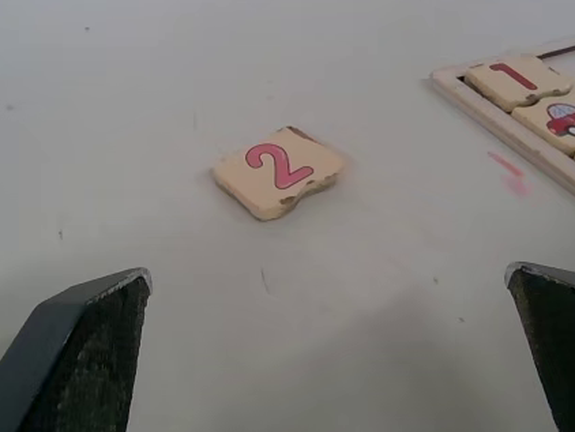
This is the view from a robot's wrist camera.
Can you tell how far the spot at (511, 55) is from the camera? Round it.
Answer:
23 centimeters
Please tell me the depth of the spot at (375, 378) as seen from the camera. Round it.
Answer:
12 centimeters
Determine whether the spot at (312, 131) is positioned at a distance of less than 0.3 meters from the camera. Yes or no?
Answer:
yes
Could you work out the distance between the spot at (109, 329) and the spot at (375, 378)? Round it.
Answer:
6 centimeters
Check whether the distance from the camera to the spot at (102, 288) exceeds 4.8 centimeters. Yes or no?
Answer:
yes
